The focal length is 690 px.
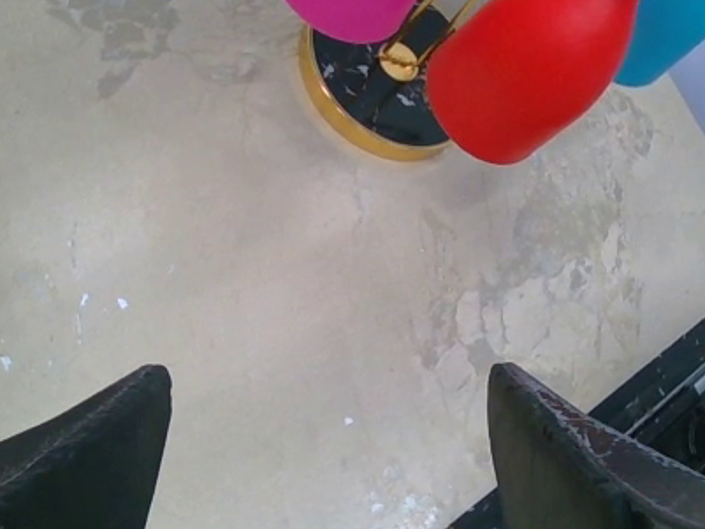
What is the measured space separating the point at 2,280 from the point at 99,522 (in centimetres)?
33.1

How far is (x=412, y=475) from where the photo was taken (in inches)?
18.39

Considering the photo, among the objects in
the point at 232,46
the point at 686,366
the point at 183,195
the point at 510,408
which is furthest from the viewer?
the point at 686,366

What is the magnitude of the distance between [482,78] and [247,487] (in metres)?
0.28

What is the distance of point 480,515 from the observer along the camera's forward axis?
0.48 m

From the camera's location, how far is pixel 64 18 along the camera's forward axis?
1.510 feet

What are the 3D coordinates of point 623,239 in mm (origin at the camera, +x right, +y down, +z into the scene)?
(251, -23, 627)

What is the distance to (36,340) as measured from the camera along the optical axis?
1.292 ft

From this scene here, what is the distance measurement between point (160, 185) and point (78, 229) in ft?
0.20

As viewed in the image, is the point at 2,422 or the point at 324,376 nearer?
the point at 2,422

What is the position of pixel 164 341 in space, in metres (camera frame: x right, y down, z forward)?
(-0.116, 0.048, 0.424)

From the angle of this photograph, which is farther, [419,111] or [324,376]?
[419,111]

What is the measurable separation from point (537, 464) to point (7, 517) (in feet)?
0.25

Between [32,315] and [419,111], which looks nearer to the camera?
[32,315]

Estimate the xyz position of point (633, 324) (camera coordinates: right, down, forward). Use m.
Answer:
(0.250, 0.053, 0.600)

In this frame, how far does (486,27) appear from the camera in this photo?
1.123 feet

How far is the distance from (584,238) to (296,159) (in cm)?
27.4

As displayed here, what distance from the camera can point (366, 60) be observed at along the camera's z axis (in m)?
0.53

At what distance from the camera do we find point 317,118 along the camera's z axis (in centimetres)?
52.2

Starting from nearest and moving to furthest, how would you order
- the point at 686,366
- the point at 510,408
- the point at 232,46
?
the point at 510,408
the point at 232,46
the point at 686,366

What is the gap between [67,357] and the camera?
1.305 feet

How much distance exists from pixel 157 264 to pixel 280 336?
9.2 centimetres

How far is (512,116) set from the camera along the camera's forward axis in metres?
0.35
